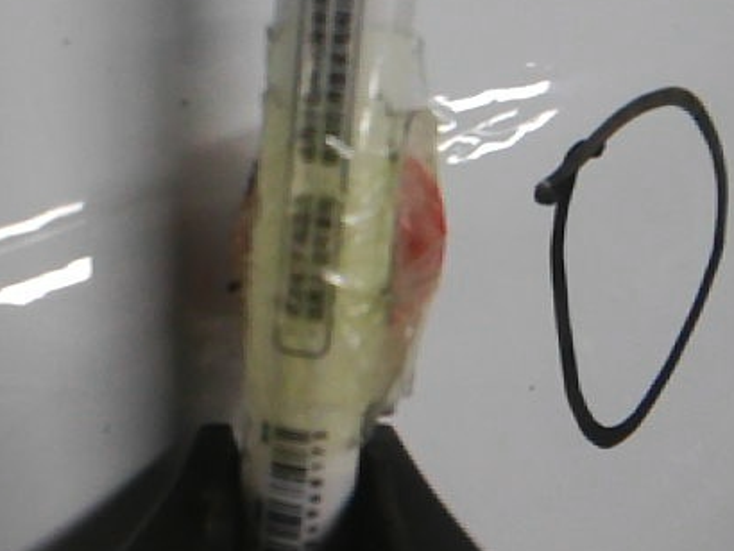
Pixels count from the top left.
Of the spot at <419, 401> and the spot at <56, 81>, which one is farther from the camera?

The spot at <419, 401>, by depth.

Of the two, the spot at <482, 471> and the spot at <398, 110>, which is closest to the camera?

That's the spot at <398, 110>.

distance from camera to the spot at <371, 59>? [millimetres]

The camera is 81 millimeters from the spot at <371, 59>.

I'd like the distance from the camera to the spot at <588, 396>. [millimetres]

Around 171 millimeters.

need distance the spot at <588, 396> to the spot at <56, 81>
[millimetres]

Roughly 116 millimeters.

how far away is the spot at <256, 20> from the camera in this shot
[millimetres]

It's roughly 111 millimeters from the lens.

